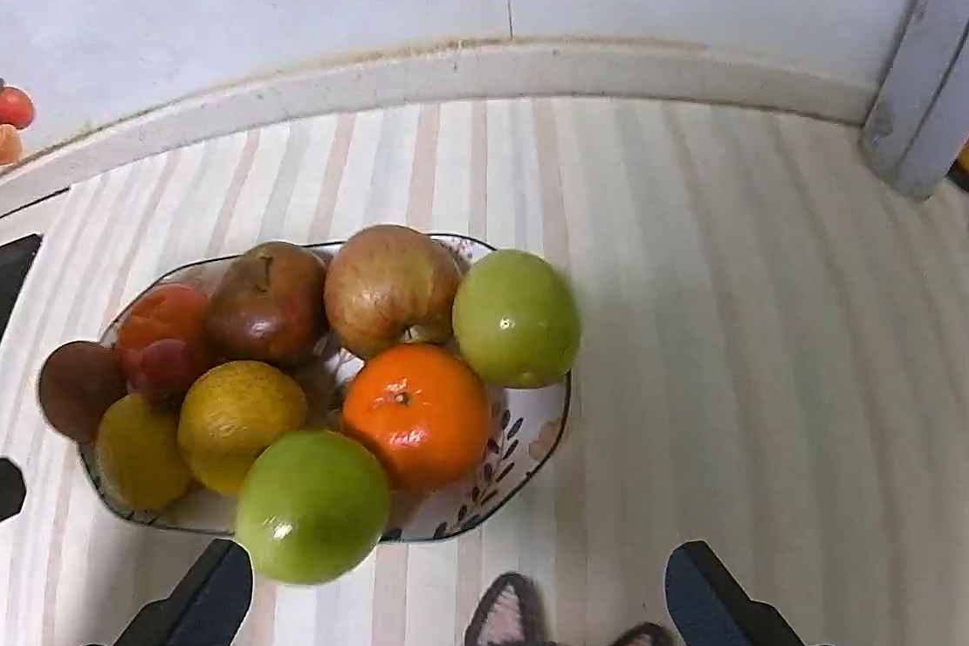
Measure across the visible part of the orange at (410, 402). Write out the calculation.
True span ≈ 6.2 cm
Endpoints: (372, 358), (471, 473)
Span in pixels = √((471 − 372)² + (473 − 358)²) = 152 px
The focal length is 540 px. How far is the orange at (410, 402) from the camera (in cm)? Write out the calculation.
Distance from the camera = focal length × true span ÷ span in pixels = 540 × 6.2 ÷ 152 = 22.0 cm
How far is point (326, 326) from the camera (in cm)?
24.8
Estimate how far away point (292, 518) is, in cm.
17.8
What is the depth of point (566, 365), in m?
0.215
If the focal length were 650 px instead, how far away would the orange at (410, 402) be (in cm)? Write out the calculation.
Distance from the camera = focal length × true span ÷ span in pixels = 650 × 6.2 ÷ 152 = 26.5 cm
